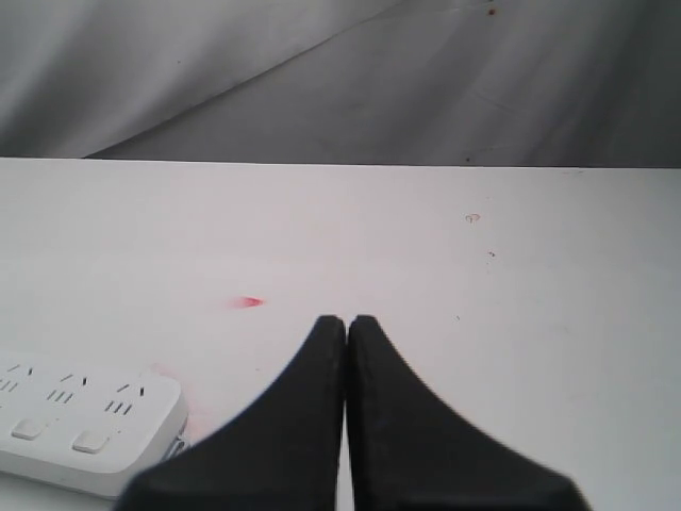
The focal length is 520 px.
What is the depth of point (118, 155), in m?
1.032
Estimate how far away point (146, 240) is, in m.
0.538
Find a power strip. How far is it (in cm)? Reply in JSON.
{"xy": [83, 426], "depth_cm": 30.0}
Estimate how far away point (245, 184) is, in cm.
64.3
